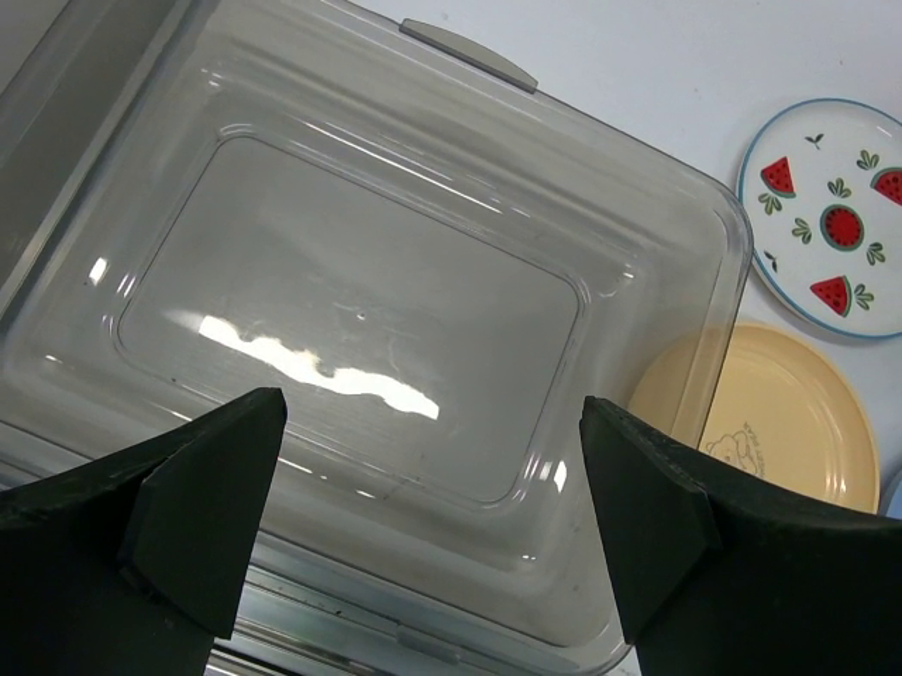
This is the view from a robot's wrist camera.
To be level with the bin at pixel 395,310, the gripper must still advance 18.3 centimetres.
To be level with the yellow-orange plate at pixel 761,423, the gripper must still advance 13.8 centimetres.
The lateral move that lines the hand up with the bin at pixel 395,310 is 3.5 centimetres left.
